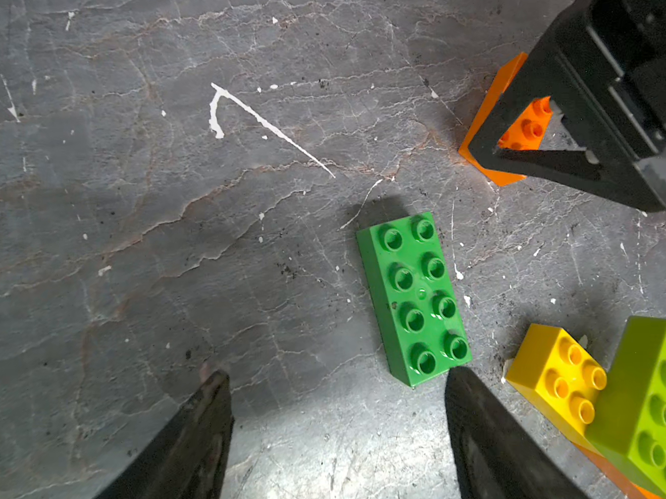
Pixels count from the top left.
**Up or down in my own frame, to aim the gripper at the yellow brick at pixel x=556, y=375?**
Down.

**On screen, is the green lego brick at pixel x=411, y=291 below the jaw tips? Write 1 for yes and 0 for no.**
0.

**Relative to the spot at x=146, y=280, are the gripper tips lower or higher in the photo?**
Lower.

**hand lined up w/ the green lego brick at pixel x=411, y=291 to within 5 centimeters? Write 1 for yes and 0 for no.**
1

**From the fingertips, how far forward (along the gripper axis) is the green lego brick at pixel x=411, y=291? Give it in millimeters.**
51 millimeters.

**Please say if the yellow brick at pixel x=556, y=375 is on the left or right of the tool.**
Right.

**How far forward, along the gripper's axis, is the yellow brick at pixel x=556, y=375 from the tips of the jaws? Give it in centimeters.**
4.1 centimeters.

